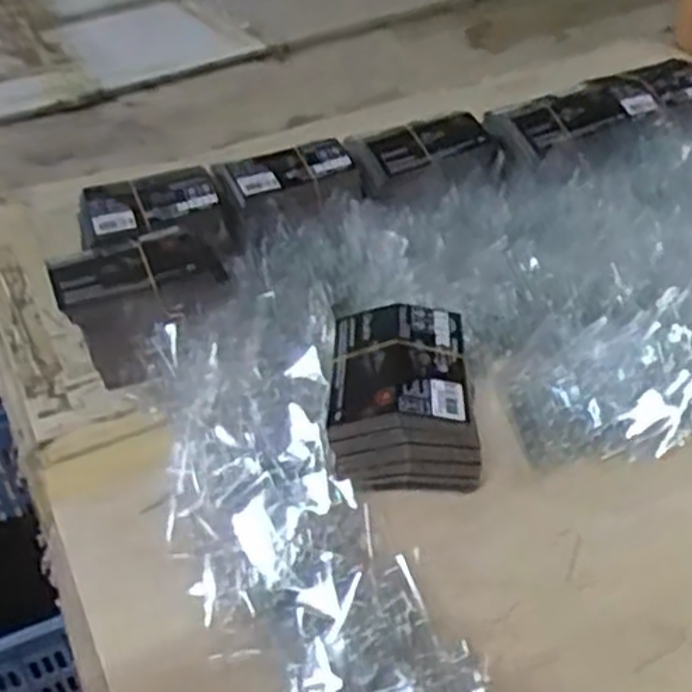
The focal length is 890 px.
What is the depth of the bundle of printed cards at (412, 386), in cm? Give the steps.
Opposite edges: (403, 303), (403, 489)
Physical span ~ 10.8 cm
Apparent span = 489 - 303 = 186 px
Depth = focal length * physical span / apparent span = 890 * 10.8 / 186 = 51.7 cm
